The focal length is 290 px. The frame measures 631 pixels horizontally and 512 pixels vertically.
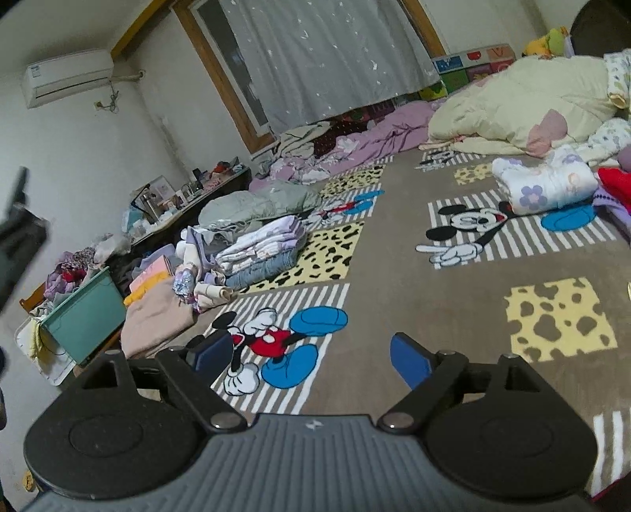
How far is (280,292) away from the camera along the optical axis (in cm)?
64.0

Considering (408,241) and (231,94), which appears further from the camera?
(231,94)

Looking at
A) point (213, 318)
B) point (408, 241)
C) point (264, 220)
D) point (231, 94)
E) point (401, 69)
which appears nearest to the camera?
point (408, 241)

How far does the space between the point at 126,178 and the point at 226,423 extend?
93.01 inches

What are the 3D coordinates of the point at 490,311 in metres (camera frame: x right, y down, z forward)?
(0.236, 0.060, 0.334)

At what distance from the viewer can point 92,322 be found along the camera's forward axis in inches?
45.02

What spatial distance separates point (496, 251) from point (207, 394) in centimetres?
49.6

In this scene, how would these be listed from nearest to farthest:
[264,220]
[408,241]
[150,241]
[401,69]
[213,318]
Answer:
[408,241]
[213,318]
[264,220]
[401,69]
[150,241]

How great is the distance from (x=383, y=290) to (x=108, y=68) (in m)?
2.612

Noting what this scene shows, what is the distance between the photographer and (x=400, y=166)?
1.078m

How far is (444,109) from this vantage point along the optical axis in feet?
3.309

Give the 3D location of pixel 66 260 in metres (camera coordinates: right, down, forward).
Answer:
(-1.400, -0.030, 1.245)

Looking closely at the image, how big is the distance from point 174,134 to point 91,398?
8.752ft

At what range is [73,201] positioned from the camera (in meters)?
1.443

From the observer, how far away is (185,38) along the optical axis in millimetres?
1623

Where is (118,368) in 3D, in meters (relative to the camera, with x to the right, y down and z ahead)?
(-0.056, 0.030, 0.068)

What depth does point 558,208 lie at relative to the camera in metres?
0.403

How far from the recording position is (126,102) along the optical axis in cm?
184.8

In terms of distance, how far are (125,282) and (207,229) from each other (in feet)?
2.902

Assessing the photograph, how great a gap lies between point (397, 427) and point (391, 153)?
142.1cm

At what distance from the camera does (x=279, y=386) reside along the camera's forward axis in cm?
40.0

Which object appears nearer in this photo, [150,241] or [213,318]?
[213,318]

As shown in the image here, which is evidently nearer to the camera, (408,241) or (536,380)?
(536,380)
